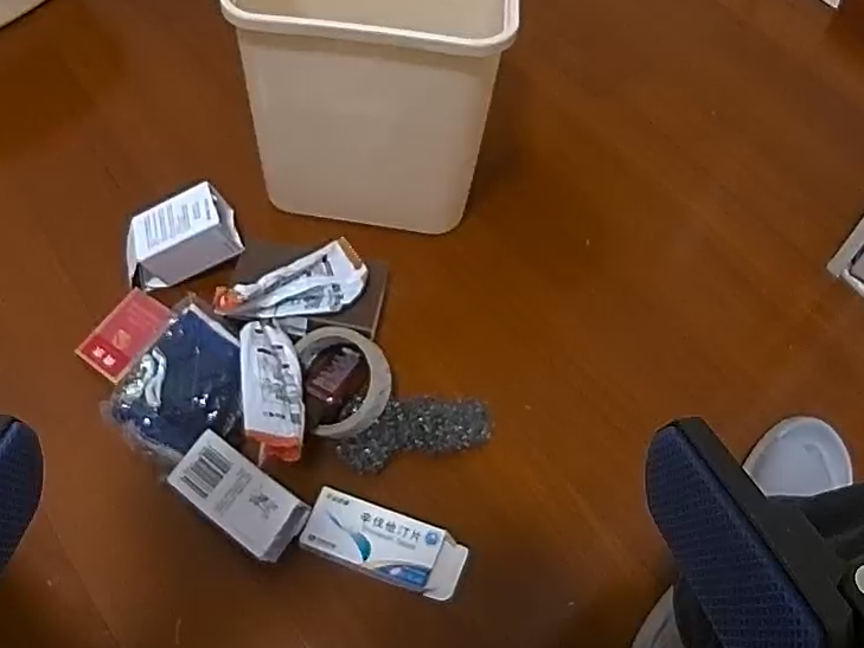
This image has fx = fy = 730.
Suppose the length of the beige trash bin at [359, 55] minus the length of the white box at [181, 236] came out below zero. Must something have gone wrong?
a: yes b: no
a
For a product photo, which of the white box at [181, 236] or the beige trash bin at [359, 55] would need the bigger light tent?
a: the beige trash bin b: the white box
a
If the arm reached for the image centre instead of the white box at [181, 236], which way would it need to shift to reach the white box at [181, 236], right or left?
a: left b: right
a
